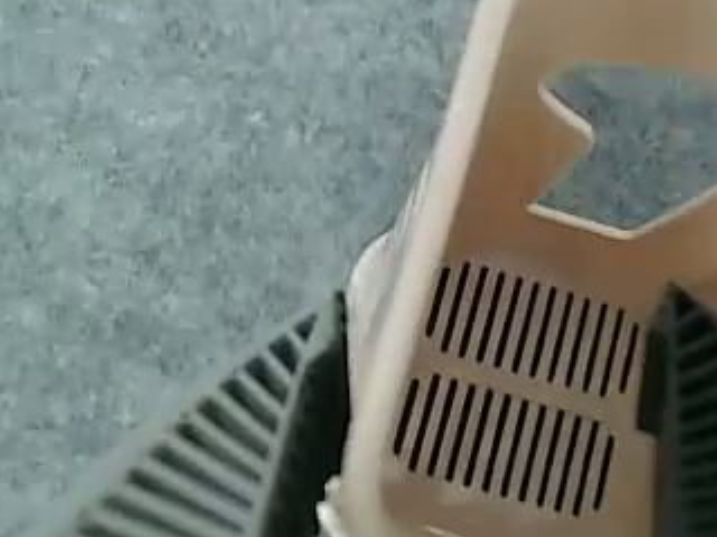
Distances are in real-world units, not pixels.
Going straight from the spot at pixel (332, 195) to the spot at pixel (77, 343) covers 0.066 m.
The camera is separated from the spot at pixel (198, 54) by 0.243 m.
Seen from the camera, the spot at pixel (77, 343) lies at a depth of 0.236 m.
From the lens, the spot at pixel (588, 95) is about 0.254 m away.
The spot at pixel (99, 428) has a depth from the camera of 0.237 m.
The spot at pixel (588, 95) lies at a distance from the spot at pixel (36, 491) of about 0.160 m.
